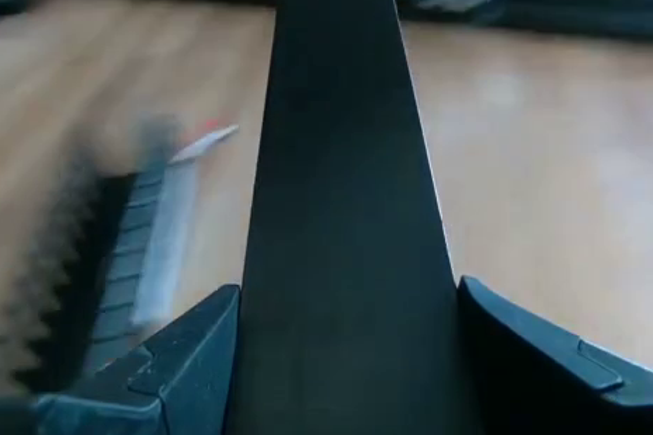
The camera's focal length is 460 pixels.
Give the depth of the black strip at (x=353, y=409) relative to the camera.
0.085 m or so.

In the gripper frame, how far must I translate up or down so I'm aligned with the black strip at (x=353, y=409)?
Nudge it 0.005 m down.

